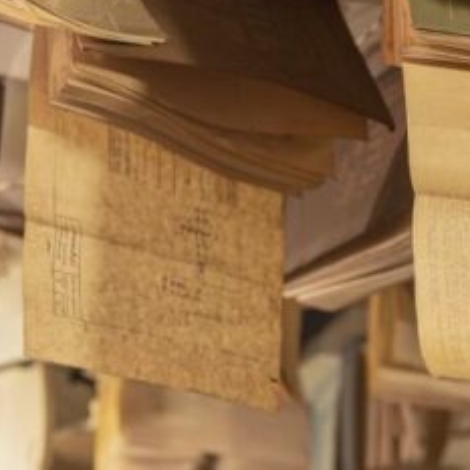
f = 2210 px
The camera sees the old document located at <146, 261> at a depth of 174 cm.
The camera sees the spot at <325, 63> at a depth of 179 cm.
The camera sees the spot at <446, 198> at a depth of 156 cm.
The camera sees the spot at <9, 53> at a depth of 201 cm.
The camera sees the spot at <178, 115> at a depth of 172 cm.
